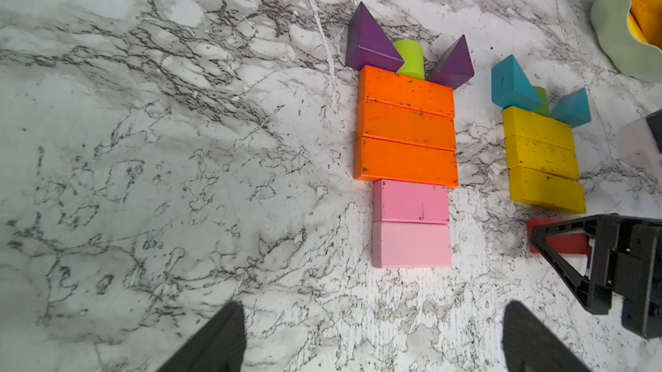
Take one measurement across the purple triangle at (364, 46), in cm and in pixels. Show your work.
Physical size: about 3.7 cm
Opposite edges: (345, 61), (384, 32)
Apparent size = sqrt((384 - 345)^2 + (61 - 32)^2) = 49 px
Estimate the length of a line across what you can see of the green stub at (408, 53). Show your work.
Physical size: about 3.2 cm
Opposite edges: (407, 39), (410, 76)
Apparent size = sqrt((410 - 407)^2 + (76 - 39)^2) = 37 px
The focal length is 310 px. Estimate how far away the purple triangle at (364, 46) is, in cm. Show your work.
Distance from the camera = focal length * physical size / apparent size = 310 * 3.7 / 49 = 23.4 cm
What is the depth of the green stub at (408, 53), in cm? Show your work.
Distance from the camera = focal length * physical size / apparent size = 310 * 3.2 / 37 = 26.8 cm
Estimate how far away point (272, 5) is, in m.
0.25
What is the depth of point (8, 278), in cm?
14.7
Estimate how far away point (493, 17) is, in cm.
36.1
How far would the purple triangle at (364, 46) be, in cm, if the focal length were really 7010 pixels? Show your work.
Distance from the camera = focal length * physical size / apparent size = 7010 * 3.7 / 49 = 529.3 cm
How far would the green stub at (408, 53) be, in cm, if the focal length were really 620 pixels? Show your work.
Distance from the camera = focal length * physical size / apparent size = 620 * 3.2 / 37 = 53.6 cm
